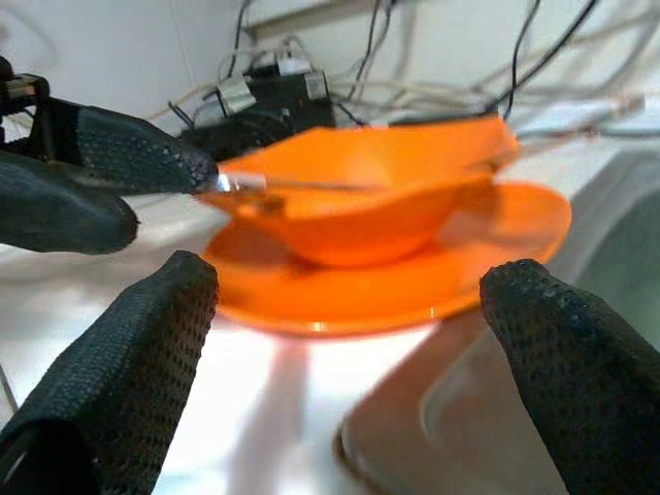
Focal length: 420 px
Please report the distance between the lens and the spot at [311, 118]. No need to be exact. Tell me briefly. Somewhere near 64 centimeters.
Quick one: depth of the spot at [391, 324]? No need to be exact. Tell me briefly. About 17 centimeters.
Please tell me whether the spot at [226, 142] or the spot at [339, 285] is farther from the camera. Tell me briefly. That's the spot at [226, 142].
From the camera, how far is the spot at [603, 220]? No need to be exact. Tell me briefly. Maybe 27 centimeters.
